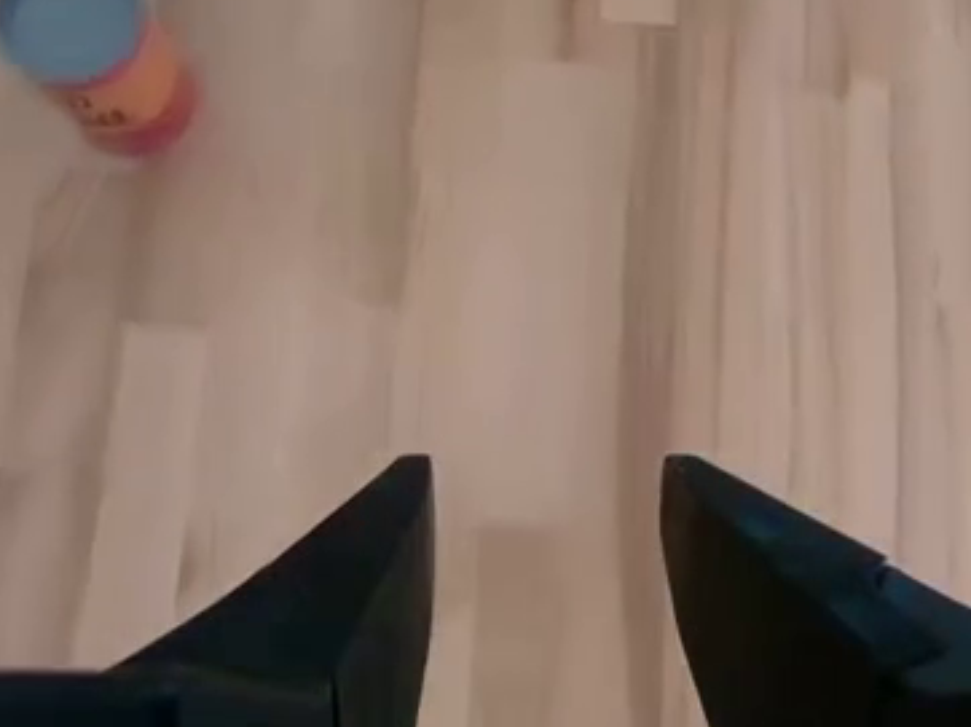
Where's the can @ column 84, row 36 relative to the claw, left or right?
Left.

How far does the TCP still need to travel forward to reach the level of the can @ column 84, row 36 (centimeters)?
29.9 centimetres.

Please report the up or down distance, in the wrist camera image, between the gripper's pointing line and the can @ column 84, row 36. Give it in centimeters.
Up by 4.6 centimetres.

